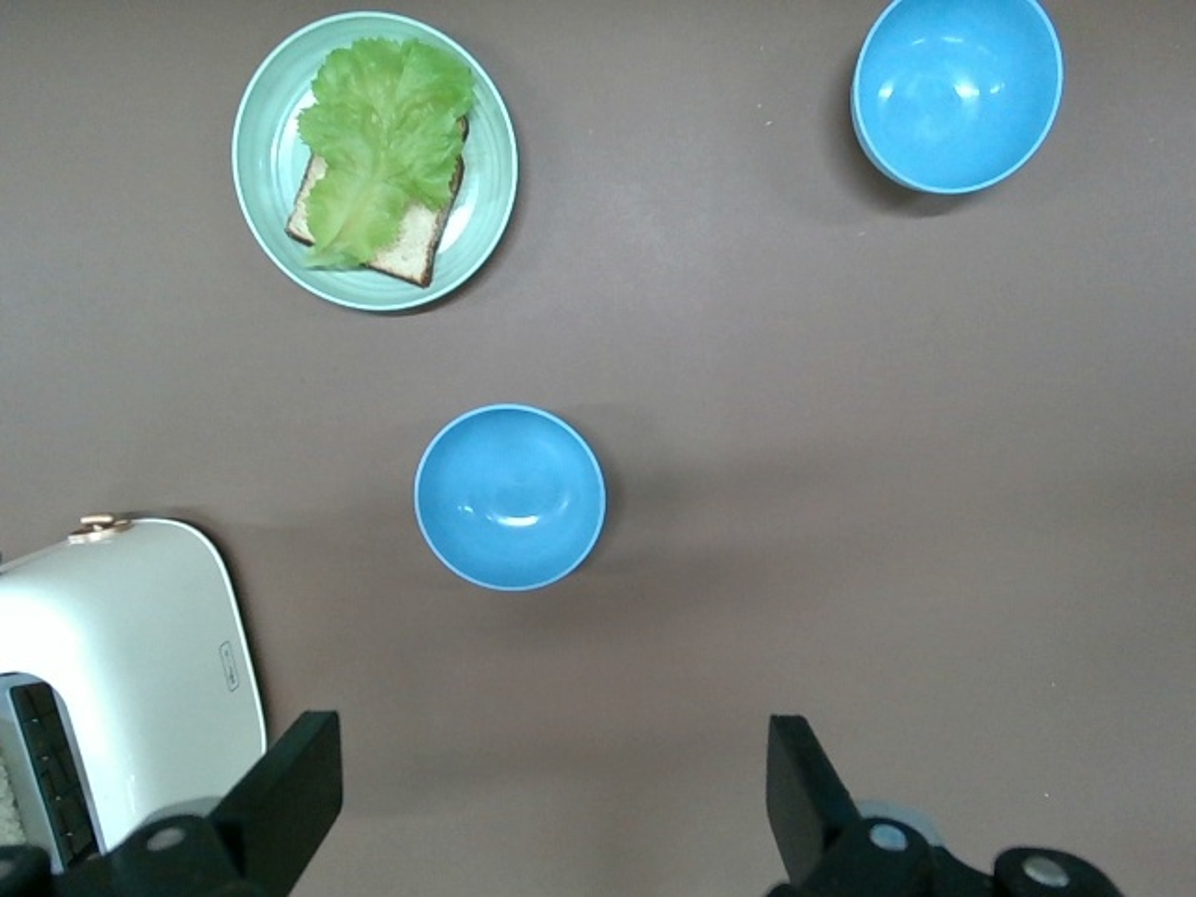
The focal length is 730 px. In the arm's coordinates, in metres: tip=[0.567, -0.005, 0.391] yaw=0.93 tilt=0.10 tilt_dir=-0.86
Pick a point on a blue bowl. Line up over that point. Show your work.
Blue bowl: pixel (509, 481)
Where the gripper would land: (601, 440)
Error right in the picture: about -0.070 m
Error up in the picture: about -0.028 m
Picture right, in the arm's axes = (cos(yaw), sin(yaw)) = (cos(0.93), sin(0.93)) = (0.598, 0.802)
Picture up, in the arm's axes = (-sin(yaw), cos(yaw)) = (-0.802, 0.598)
Move = error right * picture right + error up * picture up = -0.070 * (0.598, 0.802) + (-0.028) * (-0.802, 0.598) = (-0.019, -0.073) m
New position = tip + move = (0.567, -0.005) + (-0.019, -0.073) = (0.548, -0.078) m
Distance to move = sqrt((-0.019)^2 + (-0.073)^2) = 0.075 m
Already lined up (within 0.02 m)? 0.075 >= 0.02, so no
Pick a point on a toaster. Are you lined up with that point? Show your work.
Toaster: pixel (131, 701)
Where the gripper would land: (601, 440)
Error right in the picture: about -0.286 m
Error up in the picture: about -0.131 m
Picture right, in the arm's axes = (cos(yaw), sin(yaw)) = (cos(0.93), sin(0.93)) = (0.598, 0.802)
Picture up, in the arm's axes = (-sin(yaw), cos(yaw)) = (-0.802, 0.598)
Move = error right * picture right + error up * picture up = -0.286 * (0.598, 0.802) + (-0.131) * (-0.802, 0.598) = (-0.066, -0.308) m
New position = tip + move = (0.567, -0.005) + (-0.066, -0.308) = (0.501, -0.313) m
Distance to move = sqrt((-0.066)^2 + (-0.308)^2) = 0.315 m
Lined up (within 0.02 m)? 0.315 >= 0.02, so no
